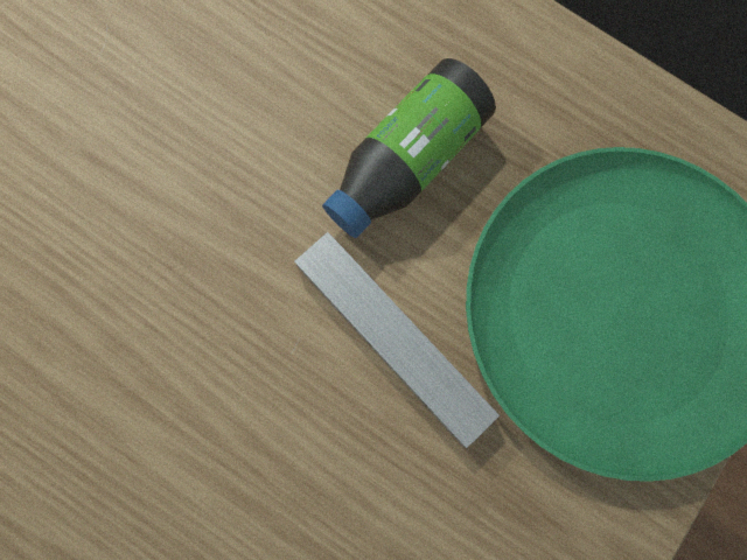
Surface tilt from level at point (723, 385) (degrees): 19 degrees
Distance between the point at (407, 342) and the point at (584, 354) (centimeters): 11.7 centimeters
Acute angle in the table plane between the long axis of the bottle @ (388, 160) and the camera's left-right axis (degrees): 48 degrees
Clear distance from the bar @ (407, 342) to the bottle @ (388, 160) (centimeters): 0.9 centimeters
